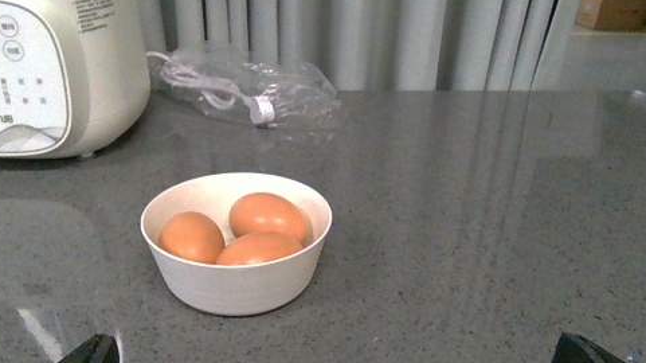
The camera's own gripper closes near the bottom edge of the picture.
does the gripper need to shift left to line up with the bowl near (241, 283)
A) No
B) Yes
B) Yes
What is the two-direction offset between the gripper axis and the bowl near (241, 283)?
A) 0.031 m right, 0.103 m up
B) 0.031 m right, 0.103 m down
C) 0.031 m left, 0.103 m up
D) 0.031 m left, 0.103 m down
D) 0.031 m left, 0.103 m down
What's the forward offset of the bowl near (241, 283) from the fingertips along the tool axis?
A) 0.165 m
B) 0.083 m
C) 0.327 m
A) 0.165 m
